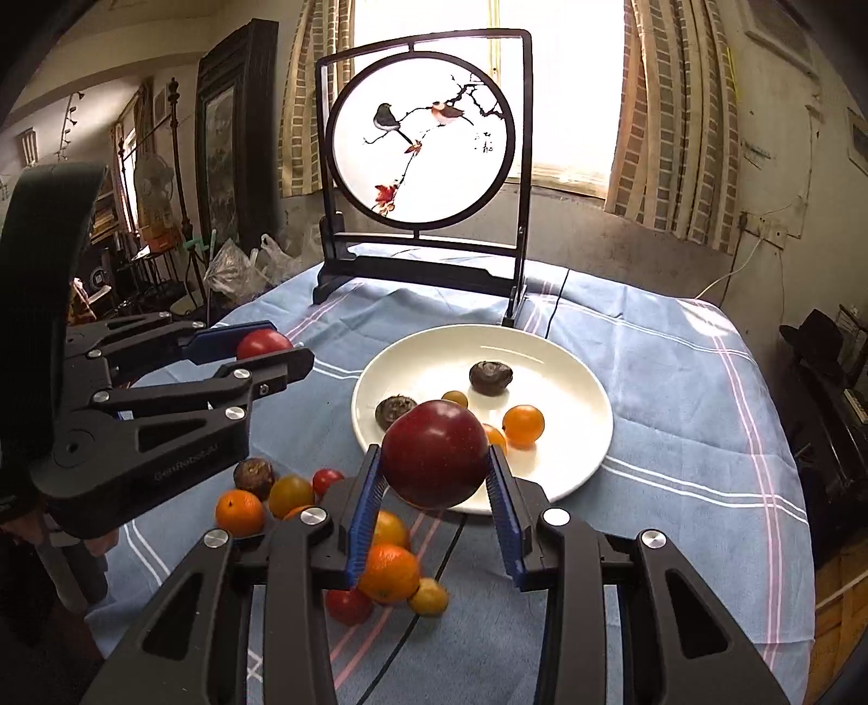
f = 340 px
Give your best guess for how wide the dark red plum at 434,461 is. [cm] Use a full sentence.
The width across the dark red plum at 434,461 works out to 3.8 centimeters.
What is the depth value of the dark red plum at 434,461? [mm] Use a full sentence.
In this image, the depth of the dark red plum at 434,461 is roughly 104 millimeters.
